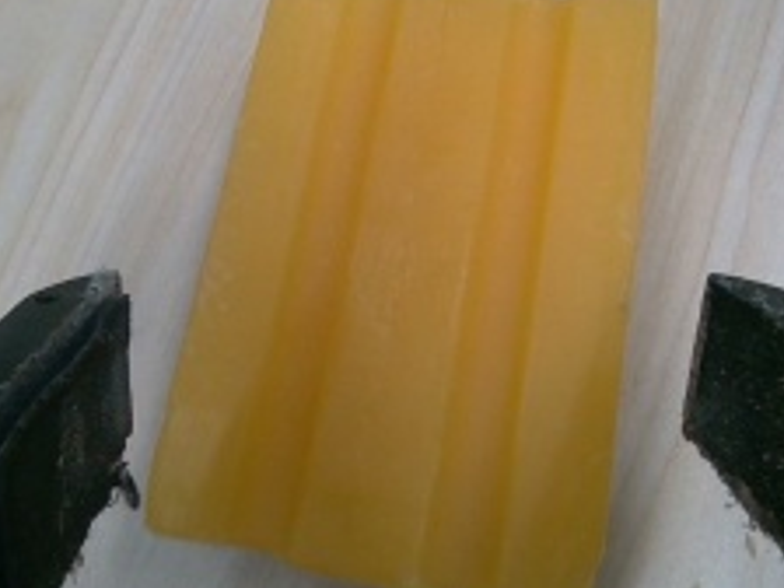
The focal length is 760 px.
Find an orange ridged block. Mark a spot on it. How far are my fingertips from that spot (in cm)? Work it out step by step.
Where the fingertips would meet: pixel (408, 320), depth: about 11.4 cm
Orange ridged block: pixel (386, 446), depth: about 11.7 cm
Ahead = object depth - fingertip depth = 11.7 - 11.4 = 0.3 cm
Right of the fingertips: about -0.3 cm
Down from the fingertips: about 2.0 cm
Distance = sqrt(ahead^2 + right^2 + down^2) = sqrt(0.3^2 + (-0.3)^2 + 2.0^2) = 2.0 cm
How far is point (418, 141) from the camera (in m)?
0.13
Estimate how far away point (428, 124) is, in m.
0.13
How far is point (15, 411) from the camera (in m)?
0.07
